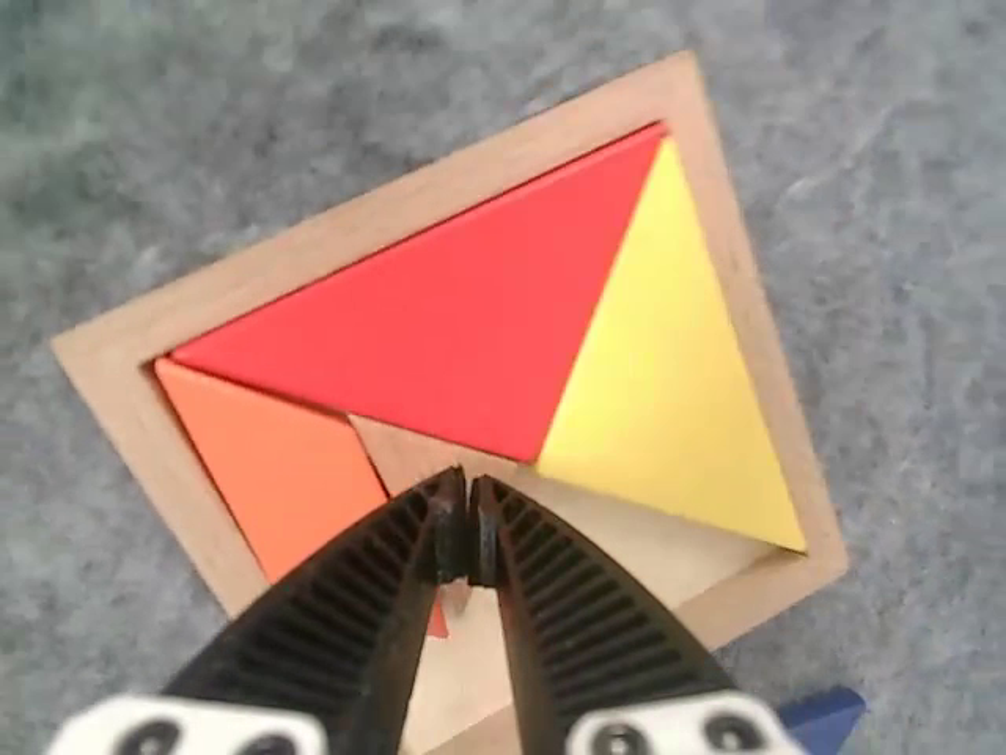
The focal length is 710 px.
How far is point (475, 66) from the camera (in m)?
0.142
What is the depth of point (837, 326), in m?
0.174
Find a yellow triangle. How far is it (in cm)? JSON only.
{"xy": [657, 425], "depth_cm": 15.5}
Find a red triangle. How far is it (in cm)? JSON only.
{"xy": [448, 337], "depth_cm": 14.0}
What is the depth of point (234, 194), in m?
0.136
